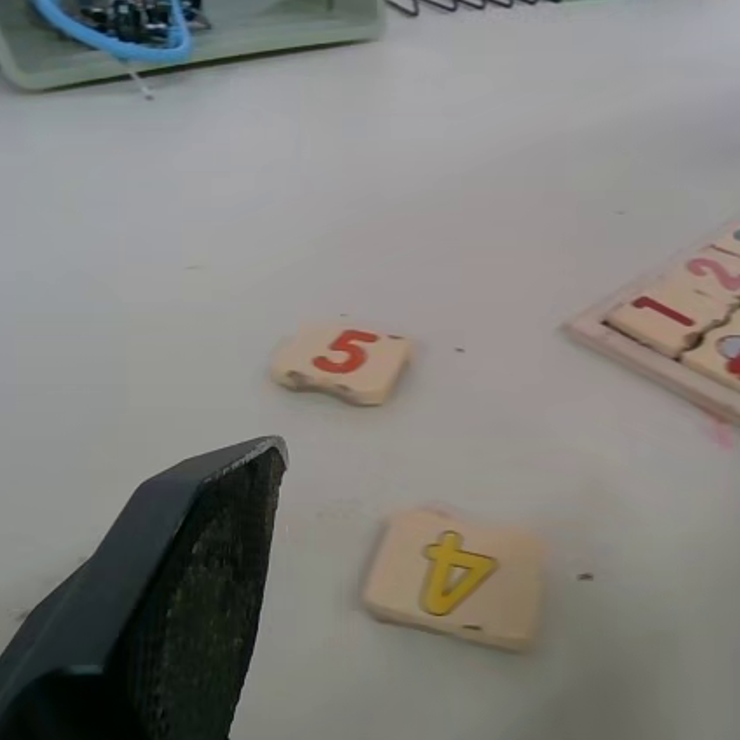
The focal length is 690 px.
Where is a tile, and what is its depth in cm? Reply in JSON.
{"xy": [451, 576], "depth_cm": 14.1}
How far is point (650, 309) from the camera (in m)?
0.225
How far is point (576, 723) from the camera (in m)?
0.125
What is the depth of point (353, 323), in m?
0.218
